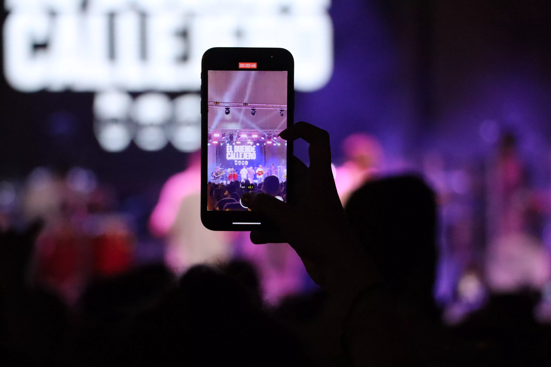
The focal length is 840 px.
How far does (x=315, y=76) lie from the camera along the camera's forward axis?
669 centimetres

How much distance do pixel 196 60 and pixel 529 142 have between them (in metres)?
2.75

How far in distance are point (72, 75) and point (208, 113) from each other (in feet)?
17.1

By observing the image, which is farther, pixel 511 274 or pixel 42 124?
pixel 42 124

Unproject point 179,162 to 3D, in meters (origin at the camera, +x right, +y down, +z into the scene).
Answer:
(-0.83, -0.18, 7.23)

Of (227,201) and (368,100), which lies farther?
(368,100)

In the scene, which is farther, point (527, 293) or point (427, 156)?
point (427, 156)

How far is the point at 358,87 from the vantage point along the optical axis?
7.37 m

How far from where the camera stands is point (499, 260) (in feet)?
20.8

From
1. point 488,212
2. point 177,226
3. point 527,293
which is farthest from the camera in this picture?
point 488,212

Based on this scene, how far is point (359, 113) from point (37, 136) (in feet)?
9.31

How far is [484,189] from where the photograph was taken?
23.0 ft

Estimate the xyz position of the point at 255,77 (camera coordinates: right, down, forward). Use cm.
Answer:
(-4, -22, 175)

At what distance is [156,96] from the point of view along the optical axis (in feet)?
22.4

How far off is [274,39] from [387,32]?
4.54 ft

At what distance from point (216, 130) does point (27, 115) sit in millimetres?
5890

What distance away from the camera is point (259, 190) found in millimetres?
1718

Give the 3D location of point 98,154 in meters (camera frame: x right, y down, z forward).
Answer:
(-1.52, -0.25, 7.20)

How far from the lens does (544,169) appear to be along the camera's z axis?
21.9ft

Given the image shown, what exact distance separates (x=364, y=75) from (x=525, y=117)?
143cm

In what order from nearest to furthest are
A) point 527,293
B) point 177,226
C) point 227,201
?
1. point 227,201
2. point 527,293
3. point 177,226

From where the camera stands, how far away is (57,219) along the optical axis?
6500mm

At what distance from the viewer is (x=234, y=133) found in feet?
5.74
